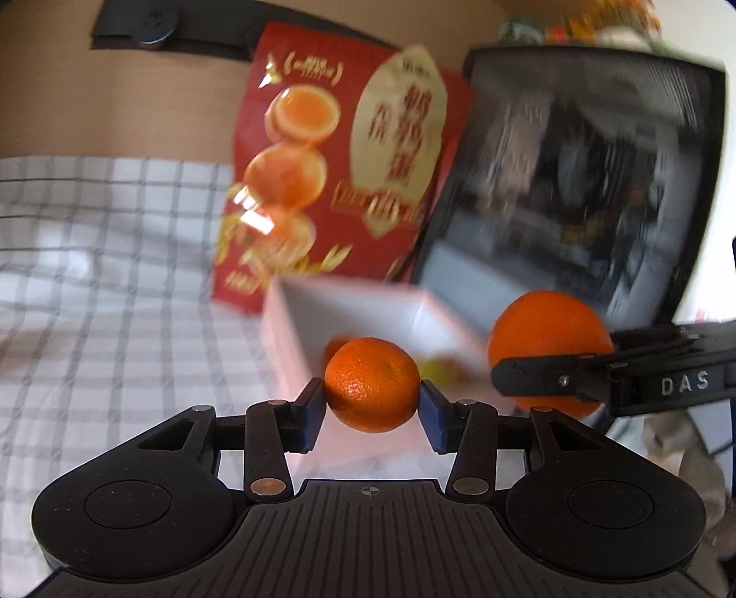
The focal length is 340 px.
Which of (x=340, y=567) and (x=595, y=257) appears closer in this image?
(x=340, y=567)

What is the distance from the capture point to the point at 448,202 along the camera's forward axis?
0.492m

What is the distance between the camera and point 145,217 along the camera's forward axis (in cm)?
36.0

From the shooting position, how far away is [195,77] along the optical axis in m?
0.314

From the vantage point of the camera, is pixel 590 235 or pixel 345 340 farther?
pixel 590 235

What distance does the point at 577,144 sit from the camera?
32.4 cm

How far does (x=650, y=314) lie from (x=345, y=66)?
0.482 metres

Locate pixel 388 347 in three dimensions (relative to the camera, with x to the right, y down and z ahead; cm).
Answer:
(0.9, 2.0, 15.3)

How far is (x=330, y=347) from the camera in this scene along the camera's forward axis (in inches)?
13.08

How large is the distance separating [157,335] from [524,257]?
45.2cm

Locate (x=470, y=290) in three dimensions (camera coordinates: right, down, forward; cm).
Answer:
(12.8, -1.6, 41.9)

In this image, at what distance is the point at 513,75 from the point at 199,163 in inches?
16.44

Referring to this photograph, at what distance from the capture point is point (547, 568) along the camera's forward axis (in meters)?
0.036

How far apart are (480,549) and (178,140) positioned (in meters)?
0.461

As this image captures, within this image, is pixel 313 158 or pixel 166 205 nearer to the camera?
pixel 313 158

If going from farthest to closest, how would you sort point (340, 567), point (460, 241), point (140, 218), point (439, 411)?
point (460, 241) > point (140, 218) > point (439, 411) > point (340, 567)

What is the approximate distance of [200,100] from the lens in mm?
333

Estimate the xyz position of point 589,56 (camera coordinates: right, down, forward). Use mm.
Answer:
(253, -283, 254)

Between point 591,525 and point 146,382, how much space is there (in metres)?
0.310

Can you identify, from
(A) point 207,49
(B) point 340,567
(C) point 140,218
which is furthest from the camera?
(C) point 140,218

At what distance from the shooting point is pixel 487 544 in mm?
42

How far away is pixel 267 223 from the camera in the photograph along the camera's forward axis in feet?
1.178
